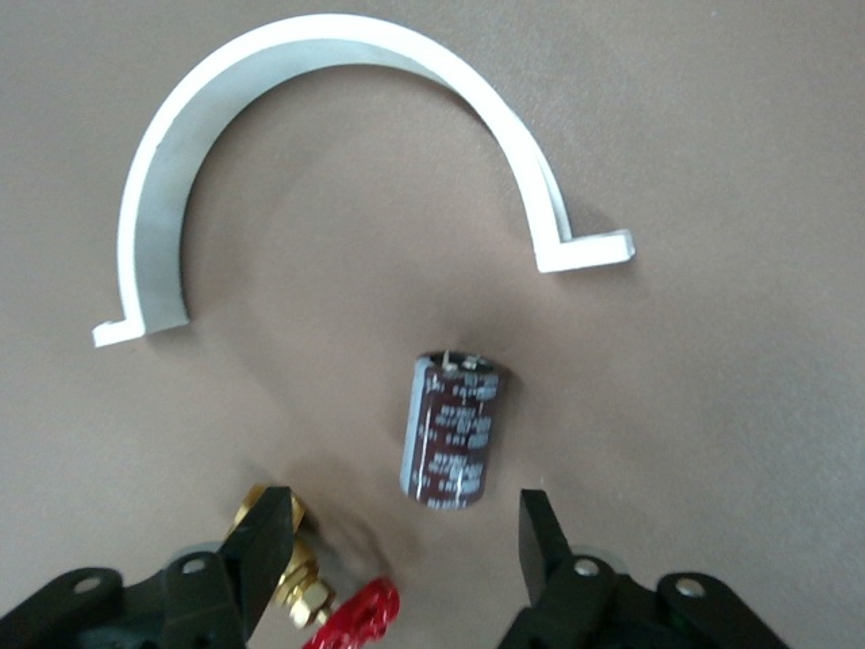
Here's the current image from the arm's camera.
**Question:** Always grabbing the rightmost remaining item in view, which of the capacitor or the white curved clip gets picked second?
**Answer:** the white curved clip

**Question:** After turning the image 90 degrees counterclockwise, is the capacitor below or above the white curved clip?
**Answer:** above

